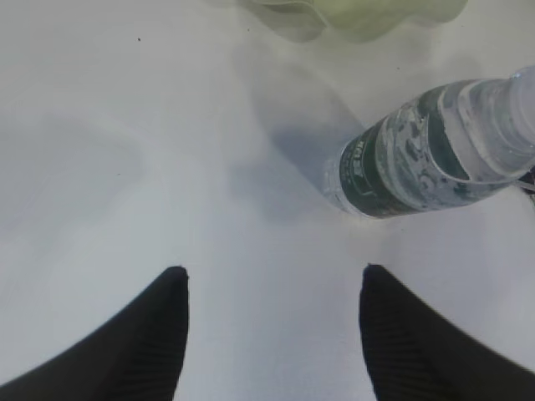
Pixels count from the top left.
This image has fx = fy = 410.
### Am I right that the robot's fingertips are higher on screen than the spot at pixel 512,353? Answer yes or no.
Yes.

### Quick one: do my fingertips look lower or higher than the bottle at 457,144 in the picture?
The fingertips are lower in the picture.

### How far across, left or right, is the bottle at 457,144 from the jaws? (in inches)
Looks like 3 in right.

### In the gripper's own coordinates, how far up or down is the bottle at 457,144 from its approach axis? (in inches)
It's 1 in up.

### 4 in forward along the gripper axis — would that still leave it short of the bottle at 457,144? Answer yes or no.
no

